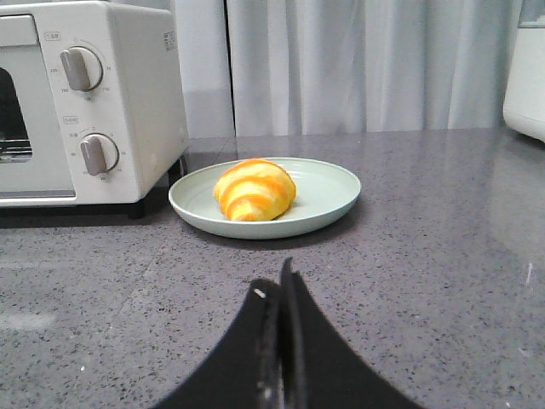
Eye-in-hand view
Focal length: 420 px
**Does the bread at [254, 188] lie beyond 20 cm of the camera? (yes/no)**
yes

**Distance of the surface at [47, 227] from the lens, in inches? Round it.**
17 in

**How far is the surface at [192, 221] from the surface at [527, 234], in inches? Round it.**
12 in

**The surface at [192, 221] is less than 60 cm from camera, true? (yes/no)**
yes

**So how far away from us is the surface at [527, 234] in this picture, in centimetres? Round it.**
37 cm

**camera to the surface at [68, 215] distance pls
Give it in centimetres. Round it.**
45 cm

